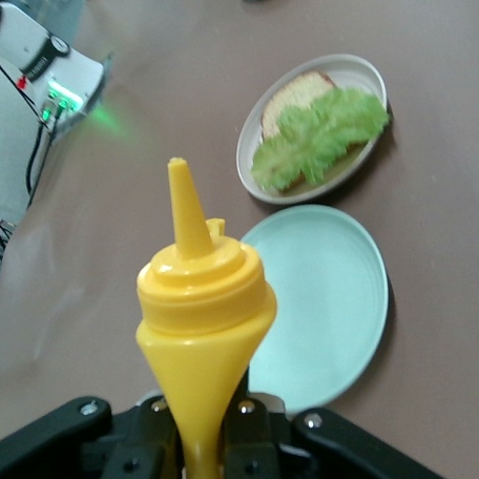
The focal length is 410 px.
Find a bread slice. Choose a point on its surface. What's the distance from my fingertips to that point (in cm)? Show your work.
Where the fingertips would meet: at (225, 376), depth ~ 16.4 cm
Bread slice: at (309, 85), depth ~ 49.4 cm
Ahead = object depth - fingertip depth = 49.4 - 16.4 = 33.0 cm
Right of the fingertips ~ 8.0 cm
Down from the fingertips ~ -23.4 cm
Total distance = sqrt(ahead**2 + right**2 + down**2) = sqrt(33.0**2 + 8.0**2 + (-23.4)**2) = 41.2 cm
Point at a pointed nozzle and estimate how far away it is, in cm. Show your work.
Position in the image: (192, 236)
Opposite edges: (170, 161), (197, 258)
Size in pixels = sqrt((197 - 170)**2 + (258 - 161)**2) = 101 px
True size ~ 2.9 cm
Depth = focal length * true size / size in pixels = 410 * 2.9 / 101 = 11.8 cm
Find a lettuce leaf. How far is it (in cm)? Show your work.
Position in the image: (345, 117)
Opposite edges: (257, 183), (366, 93)
Size in pixels = sqrt((366 - 257)**2 + (183 - 93)**2) = 141 px
True size ~ 15.2 cm
Depth = focal length * true size / size in pixels = 410 * 15.2 / 141 = 44.2 cm
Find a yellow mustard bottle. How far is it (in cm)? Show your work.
Position in the image: (206, 297)
Opposite edges: (141, 306), (261, 339)
Size in pixels = sqrt((261 - 141)**2 + (339 - 306)**2) = 124 px
True size ~ 3.5 cm
Depth = focal length * true size / size in pixels = 410 * 3.5 / 124 = 11.6 cm
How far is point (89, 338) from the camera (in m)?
0.603
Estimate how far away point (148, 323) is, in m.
0.116
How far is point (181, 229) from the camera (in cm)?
11.7
